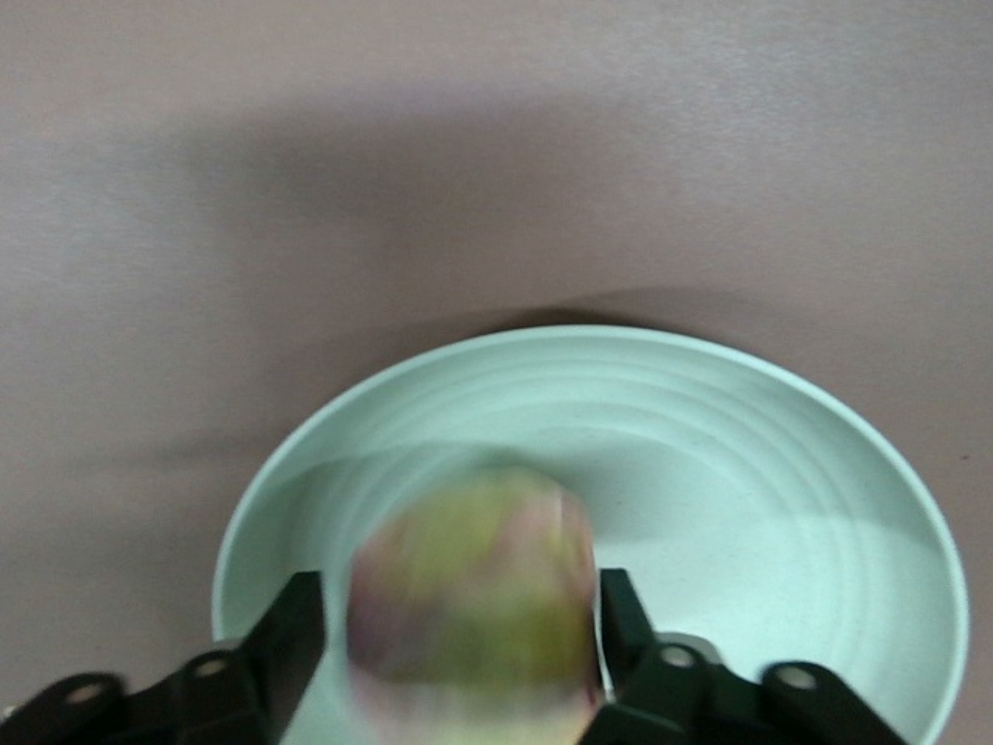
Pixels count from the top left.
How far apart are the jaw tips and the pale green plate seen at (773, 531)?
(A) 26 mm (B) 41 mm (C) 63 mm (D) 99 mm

(D) 99 mm

